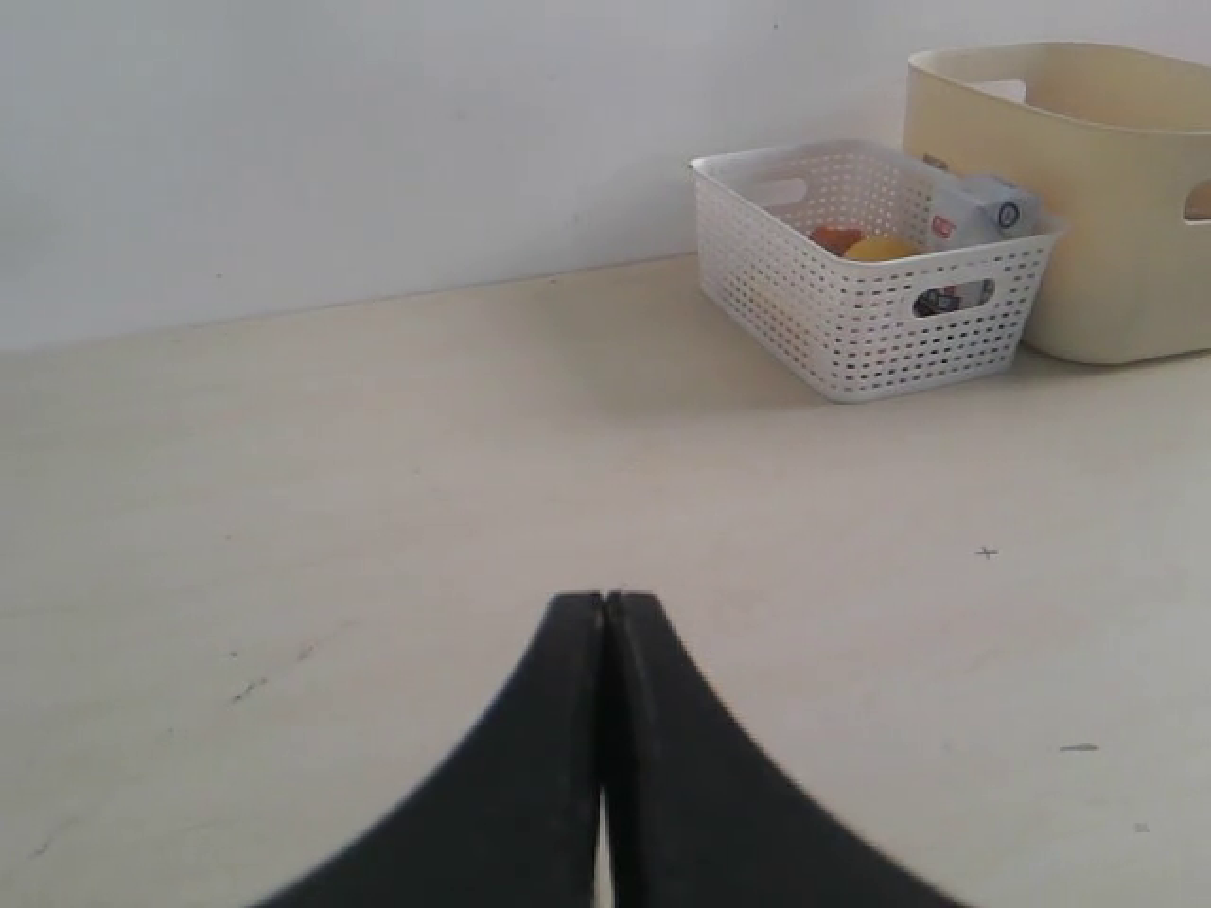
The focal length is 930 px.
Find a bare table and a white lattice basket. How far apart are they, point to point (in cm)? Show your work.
Bare table: at (286, 475), depth ≈ 49.3 cm
White lattice basket: at (852, 313), depth ≈ 50.9 cm
Difference in the image plane ≈ 31.5 cm
Depth difference = 50.9 - 49.3 = 1.6 cm
Straight-line distance = √(difference in the image plane² + depth difference²) = √(31.5² + 1.6²) = 31.5 cm
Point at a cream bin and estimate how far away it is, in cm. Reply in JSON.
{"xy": [1098, 227], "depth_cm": 52.5}
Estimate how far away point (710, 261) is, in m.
0.648
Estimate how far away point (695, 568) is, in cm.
42.2
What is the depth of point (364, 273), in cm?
67.0
